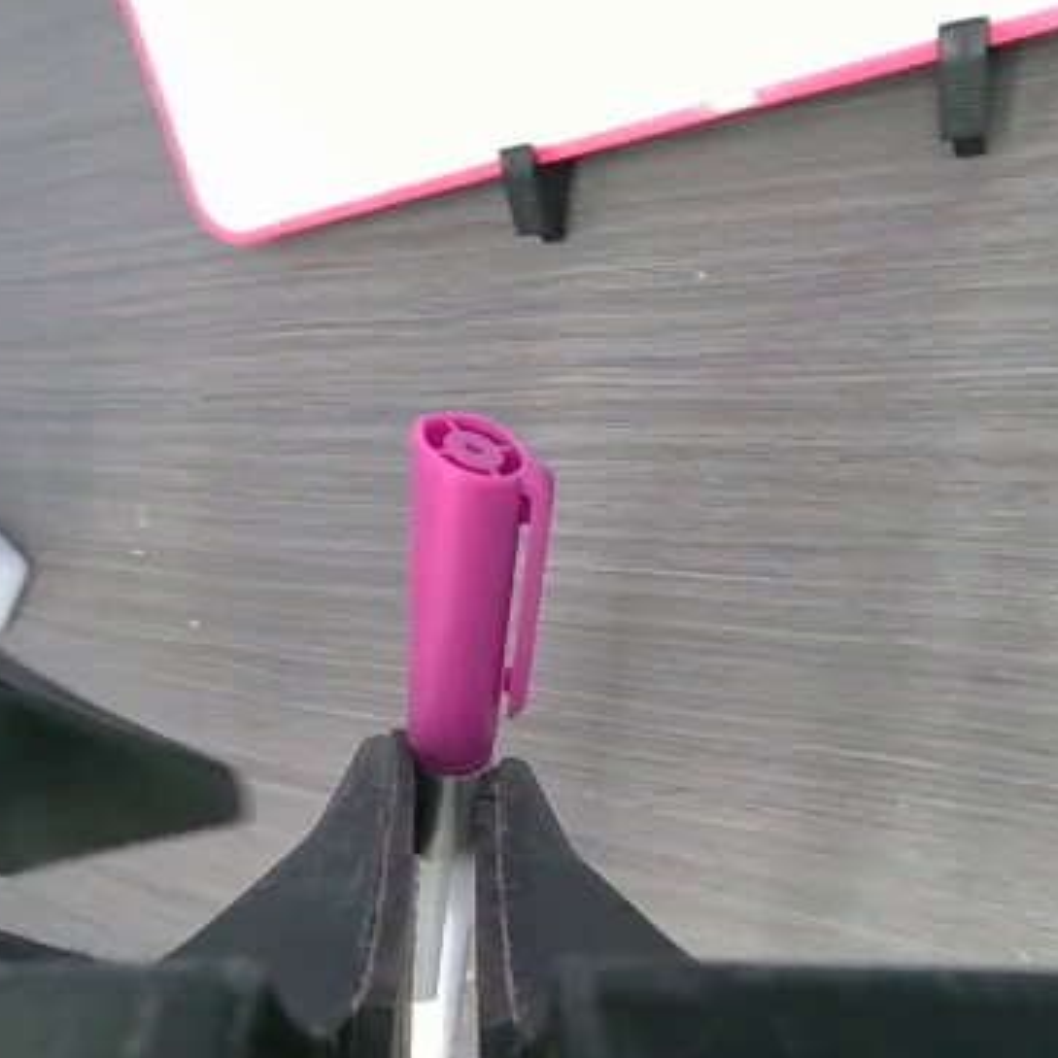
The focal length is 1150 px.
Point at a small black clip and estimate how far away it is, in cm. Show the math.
Pixel: (534, 185)
Endpoints: (529, 233), (537, 154)
Span in the image = √((537 - 529)² + (233 - 154)²) = 79 px
Actual span ≈ 2.7 cm
Distance from the camera = focal length · actual span / span in the image = 1150 · 2.7 / 79 = 39.3 cm
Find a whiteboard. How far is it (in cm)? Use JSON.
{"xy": [333, 83], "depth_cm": 43.9}
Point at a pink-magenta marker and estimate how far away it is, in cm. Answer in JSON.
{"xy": [482, 491], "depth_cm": 11.0}
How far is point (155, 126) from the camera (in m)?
0.574
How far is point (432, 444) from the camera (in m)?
0.116
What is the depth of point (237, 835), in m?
0.499
